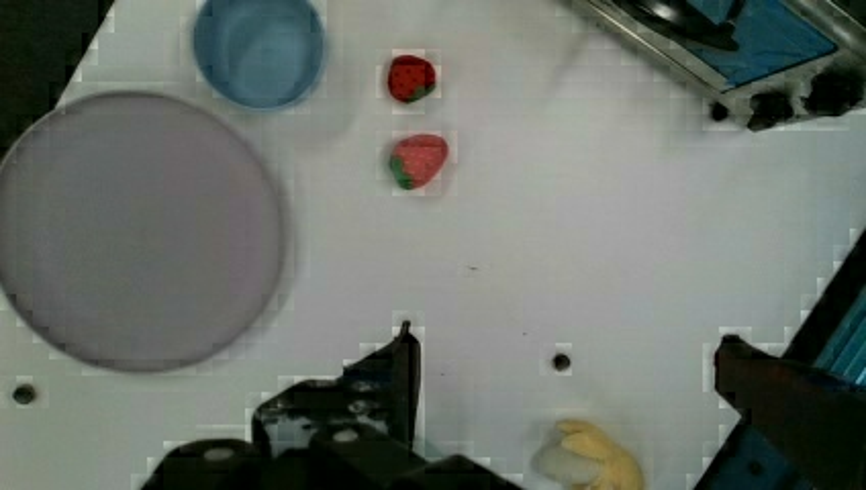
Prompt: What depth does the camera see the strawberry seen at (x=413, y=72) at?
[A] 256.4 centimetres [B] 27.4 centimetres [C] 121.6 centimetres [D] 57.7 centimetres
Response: [D] 57.7 centimetres

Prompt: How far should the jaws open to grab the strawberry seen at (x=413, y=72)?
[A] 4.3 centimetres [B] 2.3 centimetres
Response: [A] 4.3 centimetres

